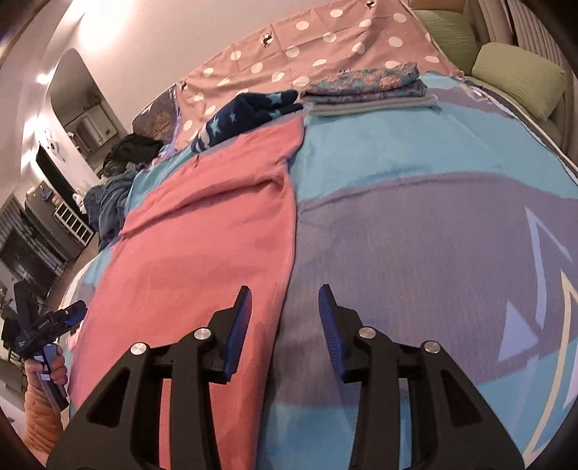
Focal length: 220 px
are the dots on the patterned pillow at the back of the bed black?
no, they're whitish
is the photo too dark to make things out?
no, it's bright enough to see things clearly.
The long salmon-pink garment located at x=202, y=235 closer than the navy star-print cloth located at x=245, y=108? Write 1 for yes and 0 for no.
1
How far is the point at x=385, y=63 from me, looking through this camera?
0.649 m, roughly.
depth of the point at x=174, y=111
Approximately 1.127 m.
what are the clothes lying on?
they're on a bed with a blue and grey patterned cover.
